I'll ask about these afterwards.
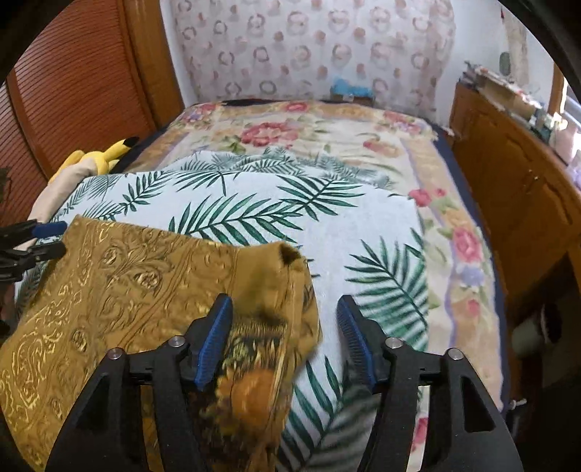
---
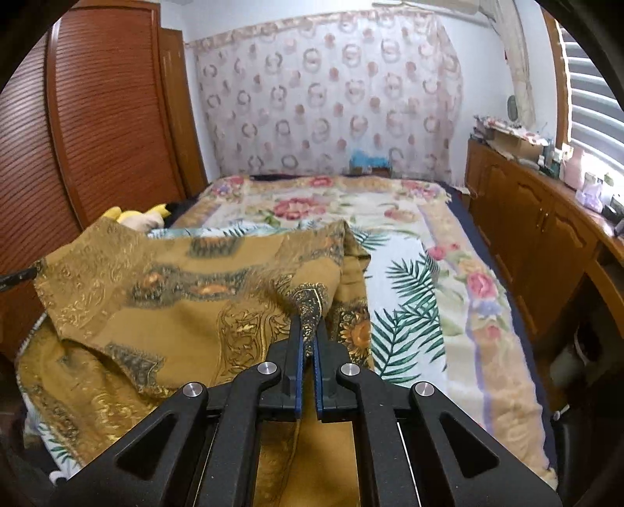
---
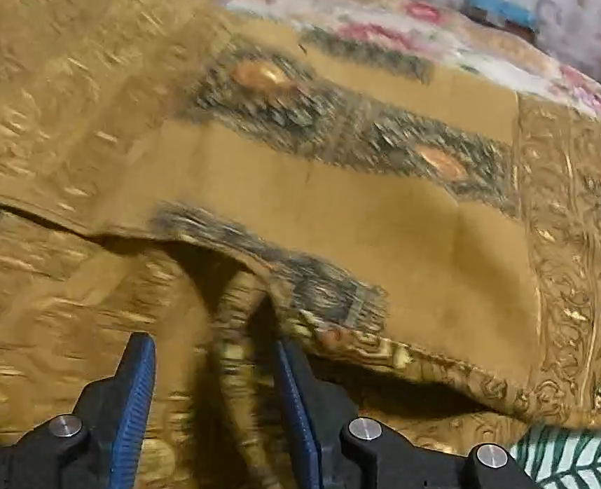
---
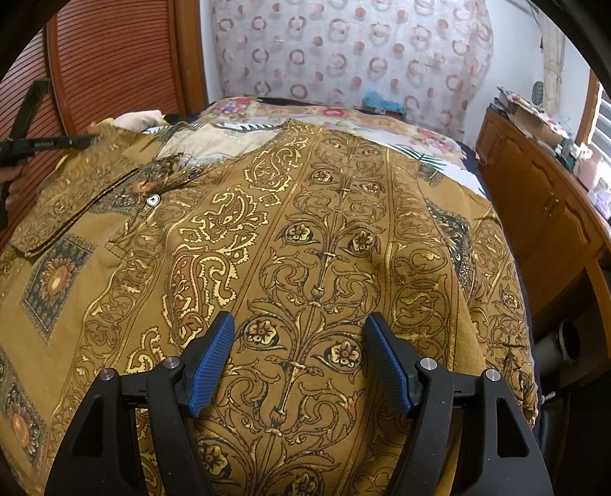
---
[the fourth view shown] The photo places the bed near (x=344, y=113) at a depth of 44.9 inches.
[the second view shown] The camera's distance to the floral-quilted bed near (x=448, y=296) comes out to 22.7 inches.
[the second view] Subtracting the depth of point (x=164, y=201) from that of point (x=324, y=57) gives 9.3 inches.
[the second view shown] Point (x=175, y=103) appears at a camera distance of 44.0 inches.
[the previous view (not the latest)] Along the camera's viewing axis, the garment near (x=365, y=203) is 7.8 inches out.
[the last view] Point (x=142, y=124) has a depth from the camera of 12.6 inches.
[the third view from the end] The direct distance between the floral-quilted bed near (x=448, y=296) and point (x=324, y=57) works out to 75.7 inches.
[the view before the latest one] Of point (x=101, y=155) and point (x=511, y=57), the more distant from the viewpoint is point (x=511, y=57).
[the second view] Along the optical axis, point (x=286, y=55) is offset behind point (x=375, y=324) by 48.0 inches.
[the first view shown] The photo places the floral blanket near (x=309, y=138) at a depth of 32.5 inches.
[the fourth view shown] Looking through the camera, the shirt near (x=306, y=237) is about 6.3 inches away.
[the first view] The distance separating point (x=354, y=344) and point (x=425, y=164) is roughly 33.1 inches.
